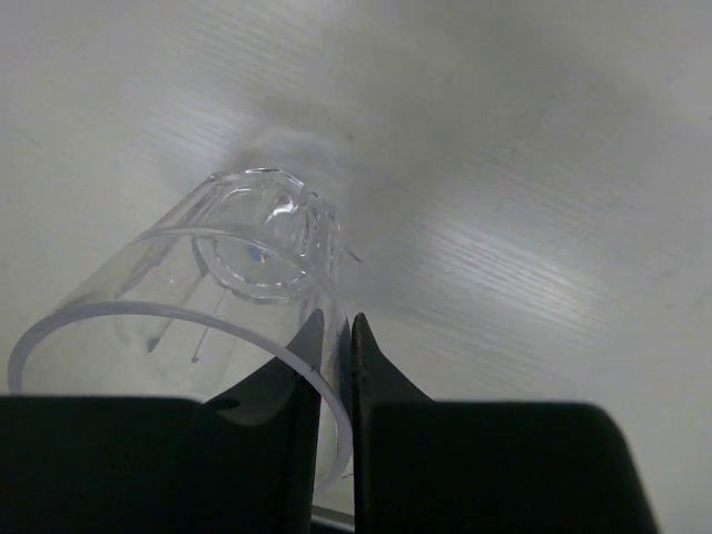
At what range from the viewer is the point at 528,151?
0.18m

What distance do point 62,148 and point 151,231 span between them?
0.05m

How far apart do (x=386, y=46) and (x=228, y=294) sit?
125mm

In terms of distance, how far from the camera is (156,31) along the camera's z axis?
160 millimetres

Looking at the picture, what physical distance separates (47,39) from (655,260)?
0.909ft

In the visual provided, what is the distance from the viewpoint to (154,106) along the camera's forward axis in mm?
176

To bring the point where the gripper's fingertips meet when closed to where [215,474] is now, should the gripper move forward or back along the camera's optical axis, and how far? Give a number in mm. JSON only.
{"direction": "back", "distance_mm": 110}

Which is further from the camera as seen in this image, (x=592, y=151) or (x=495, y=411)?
(x=592, y=151)

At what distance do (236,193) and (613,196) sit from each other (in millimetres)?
166

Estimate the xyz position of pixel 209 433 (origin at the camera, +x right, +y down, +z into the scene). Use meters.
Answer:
(-0.013, 0.014, 0.038)

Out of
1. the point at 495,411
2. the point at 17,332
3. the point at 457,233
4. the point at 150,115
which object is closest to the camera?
the point at 495,411

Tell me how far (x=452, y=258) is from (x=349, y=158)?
0.07 meters

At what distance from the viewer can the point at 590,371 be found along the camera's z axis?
0.26 m

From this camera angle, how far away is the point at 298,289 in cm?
21.2

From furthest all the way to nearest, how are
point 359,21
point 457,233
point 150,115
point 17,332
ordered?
point 17,332 → point 457,233 → point 150,115 → point 359,21

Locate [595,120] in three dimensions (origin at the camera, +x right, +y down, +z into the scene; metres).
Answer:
(0.095, -0.059, 0.171)

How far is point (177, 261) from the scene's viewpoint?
203 millimetres

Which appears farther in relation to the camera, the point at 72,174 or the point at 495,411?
the point at 72,174

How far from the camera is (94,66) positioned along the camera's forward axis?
168mm

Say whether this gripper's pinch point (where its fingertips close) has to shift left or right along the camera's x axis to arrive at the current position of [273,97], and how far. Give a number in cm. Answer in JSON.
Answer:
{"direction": "left", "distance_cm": 2.7}

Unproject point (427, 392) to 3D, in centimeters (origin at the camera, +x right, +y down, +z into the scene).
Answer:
(4.5, 7.6, 27.3)

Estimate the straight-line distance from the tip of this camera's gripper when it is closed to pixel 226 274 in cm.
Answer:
8.0

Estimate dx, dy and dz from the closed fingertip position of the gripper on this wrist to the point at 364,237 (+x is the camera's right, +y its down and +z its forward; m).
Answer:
(0.010, -0.033, 0.059)

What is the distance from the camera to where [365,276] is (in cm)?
22.2

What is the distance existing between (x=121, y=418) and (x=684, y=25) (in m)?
0.20

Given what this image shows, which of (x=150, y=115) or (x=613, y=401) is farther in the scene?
(x=613, y=401)

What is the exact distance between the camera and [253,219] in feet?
0.65
